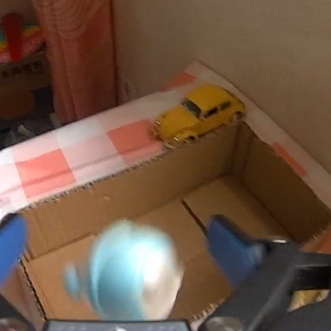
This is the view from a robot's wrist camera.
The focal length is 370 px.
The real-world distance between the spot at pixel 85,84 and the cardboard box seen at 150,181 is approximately 59.6 cm.
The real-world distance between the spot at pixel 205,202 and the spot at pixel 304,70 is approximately 18.4 cm.
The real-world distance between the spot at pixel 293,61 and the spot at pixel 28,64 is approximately 74.5 cm.
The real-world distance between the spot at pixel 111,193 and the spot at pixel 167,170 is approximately 5.6 cm.
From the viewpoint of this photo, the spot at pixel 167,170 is 33.0 cm away.
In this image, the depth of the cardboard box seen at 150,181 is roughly 32.6 cm.
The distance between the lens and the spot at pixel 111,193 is 30.9 cm.
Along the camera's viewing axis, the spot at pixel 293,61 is 39.0 cm out.
